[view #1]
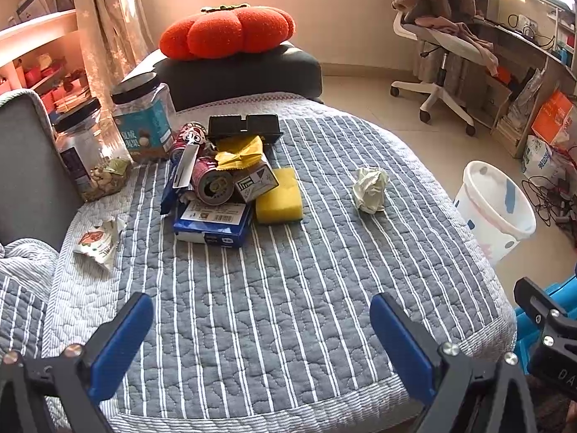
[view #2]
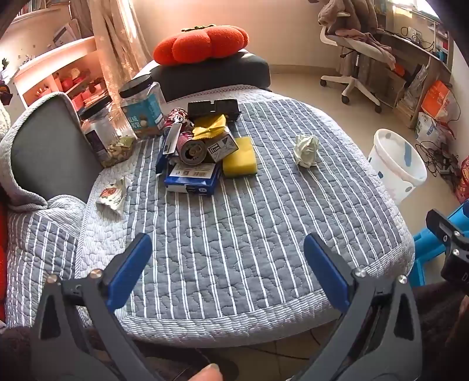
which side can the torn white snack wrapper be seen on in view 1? Left.
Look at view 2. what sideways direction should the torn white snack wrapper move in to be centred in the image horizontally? Left.
